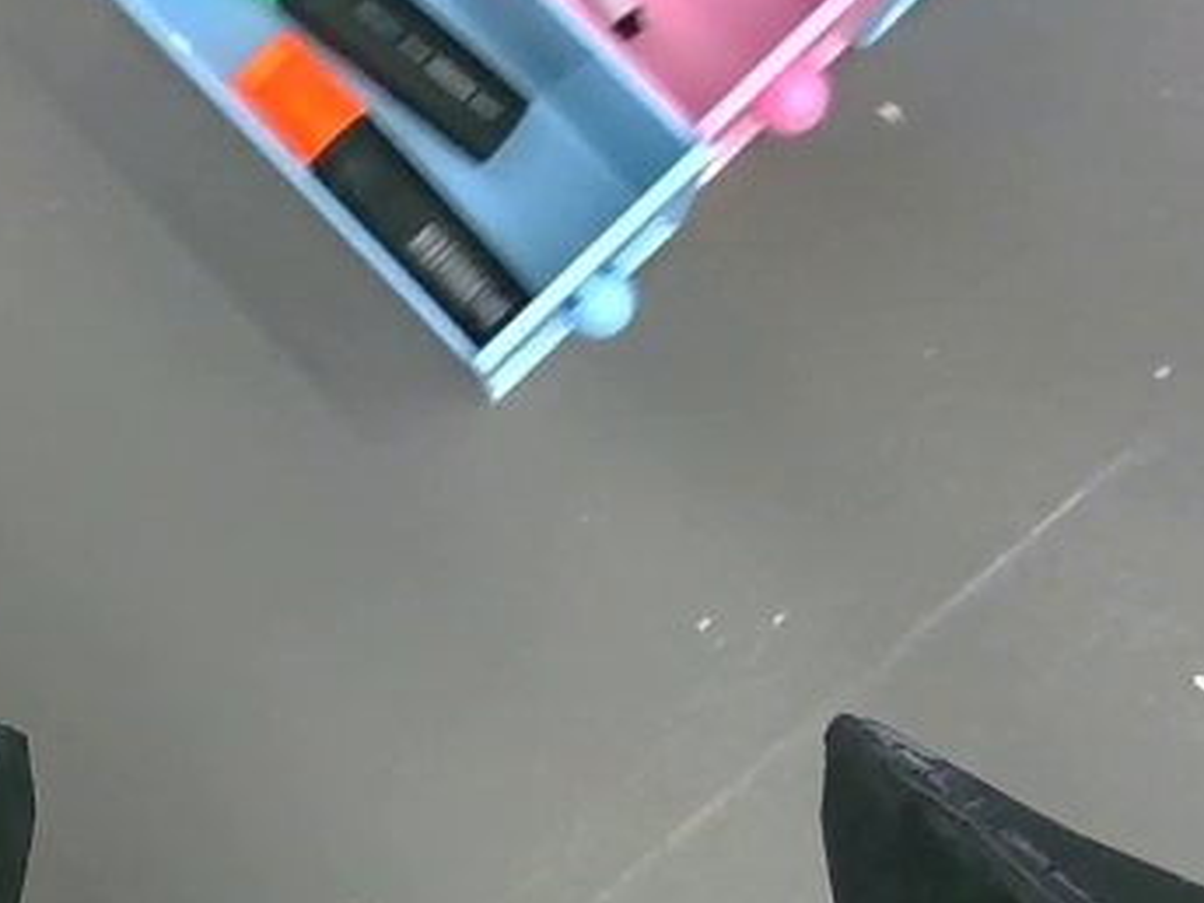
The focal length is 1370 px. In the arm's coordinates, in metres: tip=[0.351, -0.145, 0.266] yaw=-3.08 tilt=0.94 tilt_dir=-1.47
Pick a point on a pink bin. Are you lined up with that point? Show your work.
Pink bin: at (722, 19)
Where the gripper would land if lowered vertically: (476, 705)
Offset right in the image ≈ 0.073 m
Offset up in the image ≈ 0.195 m
Image right, in the arm's axes = (cos(yaw), sin(yaw)) = (cos(-3.08), sin(-3.08)) = (-0.998, -0.062)
Image up, in the arm's axes = (-sin(yaw), cos(yaw)) = (0.062, -0.998)
Move = offset right × image right + offset up × image up = 0.073 × (-0.998, -0.062) + 0.195 × (0.062, -0.998) = (-0.061, -0.199) m
Target = tip + move = (0.351, -0.145) + (-0.061, -0.199) = (0.290, -0.344) m
Length of the move = √((-0.061)² + (-0.199)²) = 0.208 m
Lined up (within 0.02 m)? 0.208 ≥ 0.02, so no
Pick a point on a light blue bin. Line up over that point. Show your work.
Light blue bin: at (589, 190)
Where the gripper would land if lowered vertically: (476, 705)
Offset right in the image ≈ 0.034 m
Offset up in the image ≈ 0.145 m
Image right, in the arm's axes = (cos(yaw), sin(yaw)) = (cos(-3.08), sin(-3.08)) = (-0.998, -0.062)
Image up, in the arm's axes = (-sin(yaw), cos(yaw)) = (0.062, -0.998)
Move = offset right × image right + offset up × image up = 0.034 × (-0.998, -0.062) + 0.145 × (0.062, -0.998) = (-0.025, -0.147) m
Target = tip + move = (0.351, -0.145) + (-0.025, -0.147) = (0.326, -0.292) m
Length of the move = √((-0.025)² + (-0.147)²) = 0.149 m
Lined up to begin with (within 0.02 m)? 0.149 ≥ 0.02, so no
